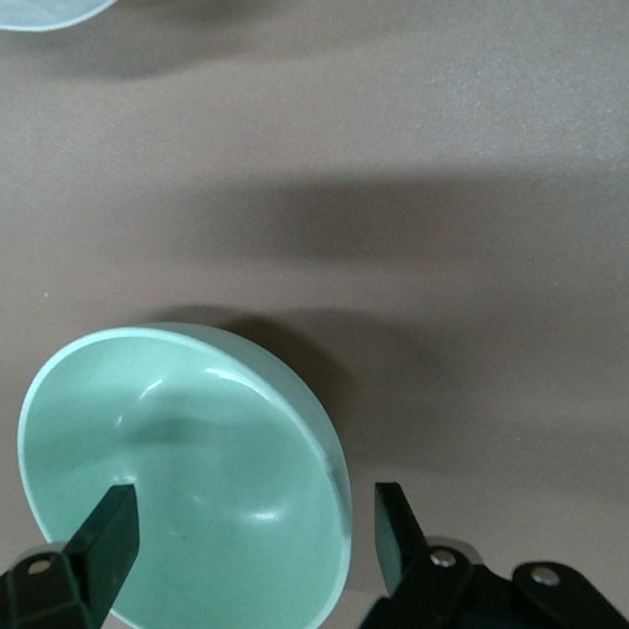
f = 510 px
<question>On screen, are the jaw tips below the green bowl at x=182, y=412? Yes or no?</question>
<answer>Yes.</answer>
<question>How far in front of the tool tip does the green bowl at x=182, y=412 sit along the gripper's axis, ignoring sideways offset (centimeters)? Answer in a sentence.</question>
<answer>The remaining forward travel before the fingers are even with the green bowl at x=182, y=412 is 6.1 cm.</answer>
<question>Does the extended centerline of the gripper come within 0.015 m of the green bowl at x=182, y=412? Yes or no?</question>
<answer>No.</answer>
